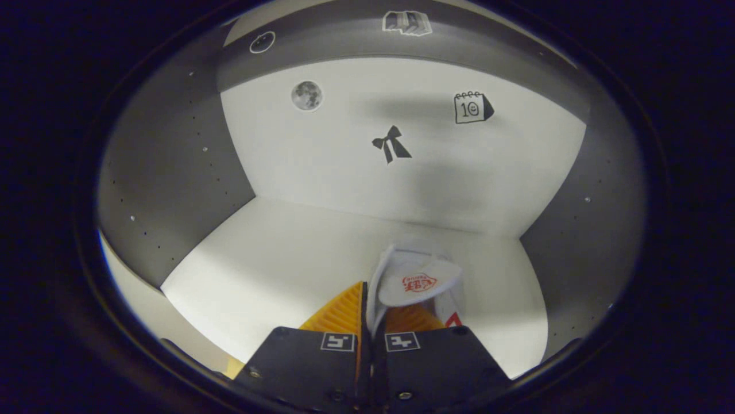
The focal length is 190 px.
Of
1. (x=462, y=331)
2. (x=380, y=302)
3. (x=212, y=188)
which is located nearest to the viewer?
(x=462, y=331)

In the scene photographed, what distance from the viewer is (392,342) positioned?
2.37 inches

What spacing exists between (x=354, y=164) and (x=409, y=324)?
192 mm

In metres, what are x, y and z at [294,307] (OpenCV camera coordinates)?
(-0.072, 0.106, 0.146)

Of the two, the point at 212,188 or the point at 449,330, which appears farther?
the point at 212,188

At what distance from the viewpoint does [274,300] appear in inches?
5.87

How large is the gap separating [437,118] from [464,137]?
0.036m

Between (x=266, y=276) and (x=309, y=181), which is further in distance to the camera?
(x=309, y=181)

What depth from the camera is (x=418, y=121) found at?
6.07 inches

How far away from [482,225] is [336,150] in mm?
235

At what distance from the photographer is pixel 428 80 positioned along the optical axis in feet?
0.385

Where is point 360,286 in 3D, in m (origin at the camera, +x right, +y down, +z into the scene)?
(-0.006, 0.066, 0.133)

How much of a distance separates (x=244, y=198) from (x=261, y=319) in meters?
0.247

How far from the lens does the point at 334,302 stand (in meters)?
0.108

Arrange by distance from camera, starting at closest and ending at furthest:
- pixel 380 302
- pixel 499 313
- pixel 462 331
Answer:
pixel 462 331
pixel 380 302
pixel 499 313

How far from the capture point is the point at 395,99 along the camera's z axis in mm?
141

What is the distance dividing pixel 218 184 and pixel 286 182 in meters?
0.119

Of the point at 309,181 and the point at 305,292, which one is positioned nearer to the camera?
the point at 305,292

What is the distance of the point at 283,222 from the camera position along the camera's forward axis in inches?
10.18

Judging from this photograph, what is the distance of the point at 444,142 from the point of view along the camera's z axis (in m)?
0.164

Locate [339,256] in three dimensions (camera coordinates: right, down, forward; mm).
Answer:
(-35, 61, 212)

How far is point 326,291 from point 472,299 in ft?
0.526

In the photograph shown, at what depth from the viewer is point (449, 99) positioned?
0.415ft
